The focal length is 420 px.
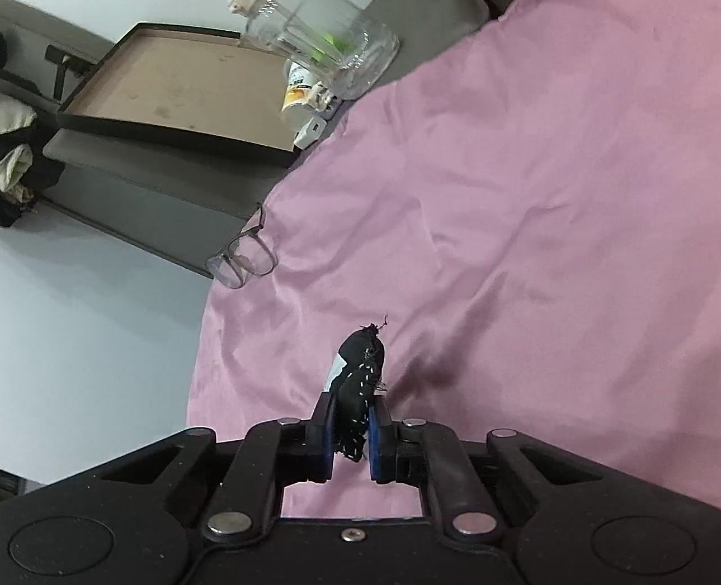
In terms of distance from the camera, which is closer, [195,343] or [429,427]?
[429,427]

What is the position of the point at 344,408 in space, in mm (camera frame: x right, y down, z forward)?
(-5, 36, 126)

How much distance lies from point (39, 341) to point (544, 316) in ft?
4.657

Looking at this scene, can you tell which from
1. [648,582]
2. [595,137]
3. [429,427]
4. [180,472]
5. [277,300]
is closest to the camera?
[648,582]

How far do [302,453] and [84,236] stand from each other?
1.543 m

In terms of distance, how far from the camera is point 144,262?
140.9 centimetres

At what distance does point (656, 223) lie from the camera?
0.430ft

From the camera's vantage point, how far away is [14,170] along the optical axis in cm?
78.7

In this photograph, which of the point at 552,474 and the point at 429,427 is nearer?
the point at 552,474

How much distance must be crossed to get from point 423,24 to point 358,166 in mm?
261

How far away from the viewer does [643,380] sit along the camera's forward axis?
11.9 centimetres

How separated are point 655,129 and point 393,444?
0.543 ft

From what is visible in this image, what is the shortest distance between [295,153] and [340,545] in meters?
0.601

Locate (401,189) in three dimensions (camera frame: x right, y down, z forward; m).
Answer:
(0.028, -0.070, 0.277)

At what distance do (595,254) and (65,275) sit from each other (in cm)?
150.7

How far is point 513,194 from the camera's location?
199mm

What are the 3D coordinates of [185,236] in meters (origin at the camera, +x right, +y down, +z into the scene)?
(-0.610, -0.200, 1.365)

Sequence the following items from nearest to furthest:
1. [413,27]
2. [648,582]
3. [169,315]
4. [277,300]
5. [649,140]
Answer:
[648,582] < [649,140] < [277,300] < [413,27] < [169,315]

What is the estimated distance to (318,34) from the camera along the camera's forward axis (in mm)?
436

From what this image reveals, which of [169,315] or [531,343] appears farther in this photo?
[169,315]

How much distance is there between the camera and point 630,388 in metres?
0.122

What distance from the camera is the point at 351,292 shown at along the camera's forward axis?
0.919 feet

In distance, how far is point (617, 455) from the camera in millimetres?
115
